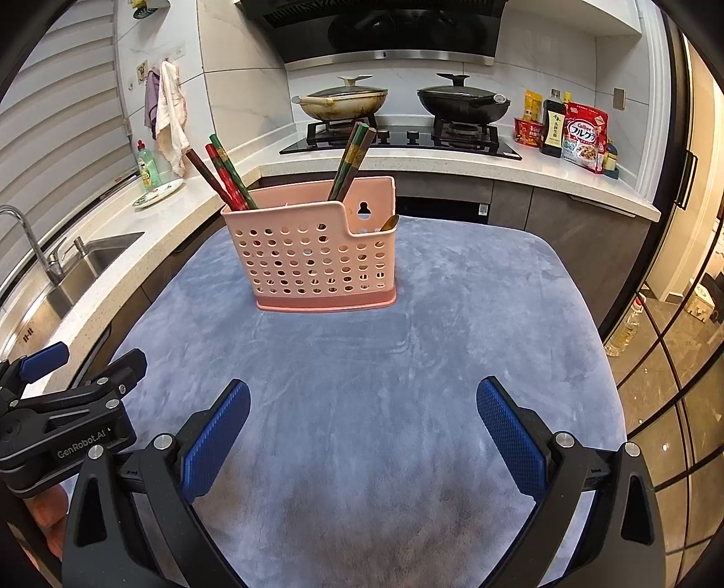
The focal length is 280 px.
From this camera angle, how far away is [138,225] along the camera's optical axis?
1.764 ft

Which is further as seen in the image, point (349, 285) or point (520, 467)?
point (349, 285)

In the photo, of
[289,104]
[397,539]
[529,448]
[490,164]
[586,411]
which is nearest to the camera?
[529,448]

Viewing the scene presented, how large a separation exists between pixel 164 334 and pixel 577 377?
1.797 feet

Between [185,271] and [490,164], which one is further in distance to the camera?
[490,164]

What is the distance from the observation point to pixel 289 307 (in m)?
0.353

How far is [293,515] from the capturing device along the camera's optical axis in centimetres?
18.1

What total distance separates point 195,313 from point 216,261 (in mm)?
133

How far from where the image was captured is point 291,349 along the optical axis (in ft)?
1.017

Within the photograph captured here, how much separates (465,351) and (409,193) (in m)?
0.566

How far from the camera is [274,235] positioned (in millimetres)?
277

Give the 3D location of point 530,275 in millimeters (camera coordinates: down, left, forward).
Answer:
(-43, -256, 376)

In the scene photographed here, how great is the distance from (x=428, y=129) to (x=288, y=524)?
1217 millimetres

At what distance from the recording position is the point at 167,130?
61.5 cm

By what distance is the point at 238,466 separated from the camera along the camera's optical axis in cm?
21.2

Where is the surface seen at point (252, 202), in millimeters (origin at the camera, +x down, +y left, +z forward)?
(-123, 135, 306)

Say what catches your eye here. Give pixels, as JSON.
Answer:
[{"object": "hob", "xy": [402, 137]}]

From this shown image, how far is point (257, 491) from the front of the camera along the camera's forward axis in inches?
7.69
